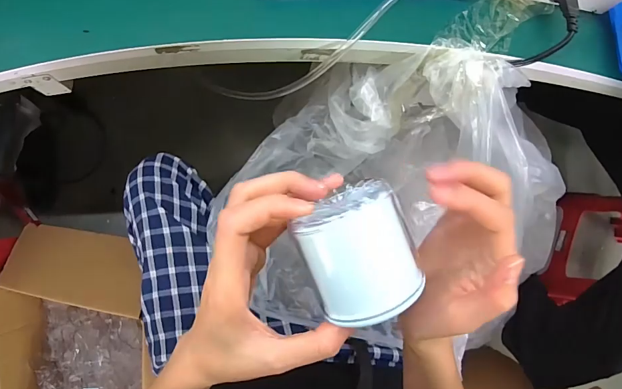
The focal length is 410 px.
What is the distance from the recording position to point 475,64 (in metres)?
0.392

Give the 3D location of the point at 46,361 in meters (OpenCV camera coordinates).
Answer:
(-0.672, 0.412, 0.822)

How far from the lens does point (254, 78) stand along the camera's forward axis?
1068 millimetres

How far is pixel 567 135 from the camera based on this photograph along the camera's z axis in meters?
1.229

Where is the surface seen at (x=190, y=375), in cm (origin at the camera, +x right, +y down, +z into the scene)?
(-7.7, 11.5, 23.8)

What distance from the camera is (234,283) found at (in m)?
0.198

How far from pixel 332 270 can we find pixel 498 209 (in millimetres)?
89

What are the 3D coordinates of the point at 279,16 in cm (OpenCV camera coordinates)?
(-3.0, -17.8, 38.4)

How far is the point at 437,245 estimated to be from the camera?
264mm

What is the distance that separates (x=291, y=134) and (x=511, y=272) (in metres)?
0.351

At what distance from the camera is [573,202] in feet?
3.639

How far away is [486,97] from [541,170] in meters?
0.151

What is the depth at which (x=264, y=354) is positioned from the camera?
0.211 metres

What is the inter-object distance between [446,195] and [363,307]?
0.225 feet

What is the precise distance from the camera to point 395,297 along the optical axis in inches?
7.75

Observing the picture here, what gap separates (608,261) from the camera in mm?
1181
